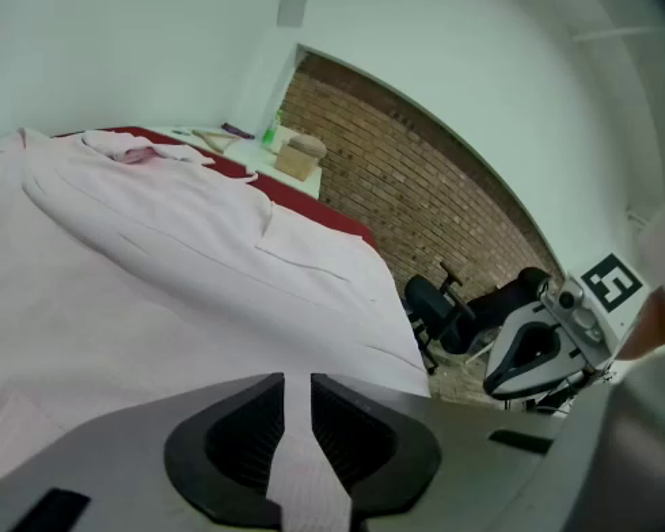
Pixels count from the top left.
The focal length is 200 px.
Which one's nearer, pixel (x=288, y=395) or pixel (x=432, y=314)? Pixel (x=288, y=395)
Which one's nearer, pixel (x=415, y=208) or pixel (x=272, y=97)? Pixel (x=272, y=97)
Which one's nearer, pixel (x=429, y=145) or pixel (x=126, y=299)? Pixel (x=126, y=299)
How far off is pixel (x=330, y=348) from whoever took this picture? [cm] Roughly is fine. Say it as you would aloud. Sixteen centimetres
